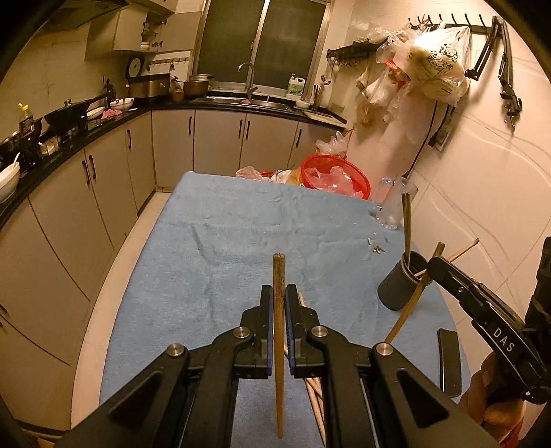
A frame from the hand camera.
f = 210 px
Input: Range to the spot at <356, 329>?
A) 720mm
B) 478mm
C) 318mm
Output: C
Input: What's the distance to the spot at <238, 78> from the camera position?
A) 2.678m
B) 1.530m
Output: B
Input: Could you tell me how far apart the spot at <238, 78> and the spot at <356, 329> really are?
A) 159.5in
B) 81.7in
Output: B
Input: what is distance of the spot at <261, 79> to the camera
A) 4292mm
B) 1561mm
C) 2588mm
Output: B
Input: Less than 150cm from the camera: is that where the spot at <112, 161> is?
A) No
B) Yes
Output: B
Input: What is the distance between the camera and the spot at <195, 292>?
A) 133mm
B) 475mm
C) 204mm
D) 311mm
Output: D
